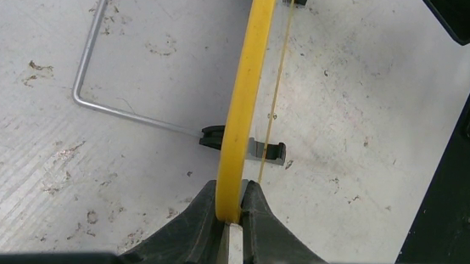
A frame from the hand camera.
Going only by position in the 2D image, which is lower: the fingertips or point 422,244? point 422,244
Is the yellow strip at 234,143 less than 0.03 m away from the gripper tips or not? no
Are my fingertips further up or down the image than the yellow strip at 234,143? down
